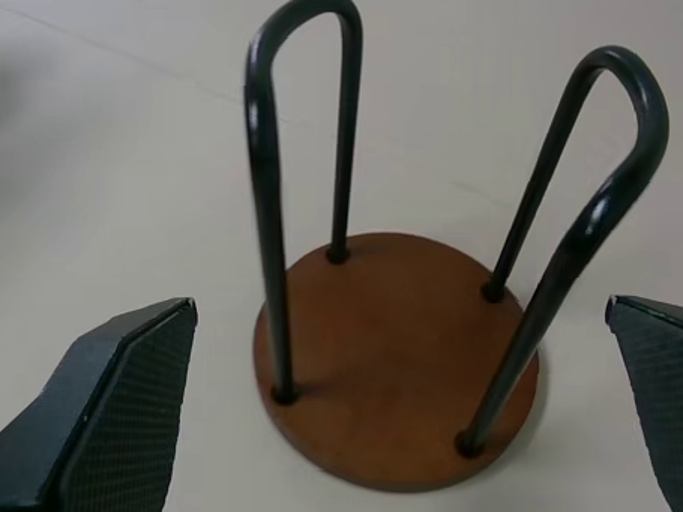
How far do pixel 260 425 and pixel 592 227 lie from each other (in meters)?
0.134

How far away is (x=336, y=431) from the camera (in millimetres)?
197

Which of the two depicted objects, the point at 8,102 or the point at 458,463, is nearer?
the point at 458,463

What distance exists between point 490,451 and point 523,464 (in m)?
0.012

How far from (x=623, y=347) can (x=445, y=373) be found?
0.115 meters

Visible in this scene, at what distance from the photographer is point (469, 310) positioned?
0.229 metres

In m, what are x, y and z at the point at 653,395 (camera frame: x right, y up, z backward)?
(0.048, -0.021, -0.090)

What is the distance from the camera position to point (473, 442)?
18.2cm

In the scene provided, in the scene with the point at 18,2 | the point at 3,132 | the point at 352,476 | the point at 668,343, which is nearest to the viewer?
the point at 668,343

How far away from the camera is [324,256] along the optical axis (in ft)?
0.799

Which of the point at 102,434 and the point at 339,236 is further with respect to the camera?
the point at 339,236

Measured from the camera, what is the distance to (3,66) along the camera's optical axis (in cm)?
33.0

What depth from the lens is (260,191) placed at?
125mm

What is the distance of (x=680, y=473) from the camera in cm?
8.2

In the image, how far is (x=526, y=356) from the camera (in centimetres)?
14.0

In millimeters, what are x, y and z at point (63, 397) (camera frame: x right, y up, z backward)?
(-32, -16, -67)

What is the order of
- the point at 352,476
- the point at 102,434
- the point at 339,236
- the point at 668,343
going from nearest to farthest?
1. the point at 102,434
2. the point at 668,343
3. the point at 352,476
4. the point at 339,236

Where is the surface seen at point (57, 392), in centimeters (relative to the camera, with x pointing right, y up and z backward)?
(-3.3, -1.6, -6.8)

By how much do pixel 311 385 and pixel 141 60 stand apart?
0.231 meters

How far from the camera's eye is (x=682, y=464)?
8.2cm

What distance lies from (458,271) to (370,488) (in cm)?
9.4
